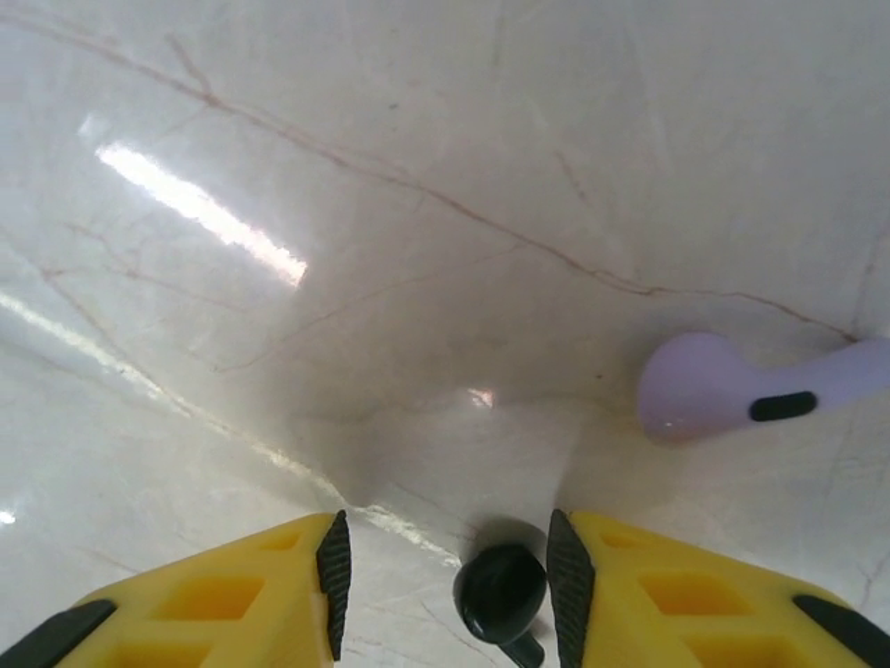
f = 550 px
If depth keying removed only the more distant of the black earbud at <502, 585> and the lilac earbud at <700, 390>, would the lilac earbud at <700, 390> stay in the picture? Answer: yes
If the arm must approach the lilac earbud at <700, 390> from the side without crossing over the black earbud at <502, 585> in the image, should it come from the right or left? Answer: right
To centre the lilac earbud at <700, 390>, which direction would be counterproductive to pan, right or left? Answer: left
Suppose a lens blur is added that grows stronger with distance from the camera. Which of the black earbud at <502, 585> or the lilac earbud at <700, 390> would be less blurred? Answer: the lilac earbud
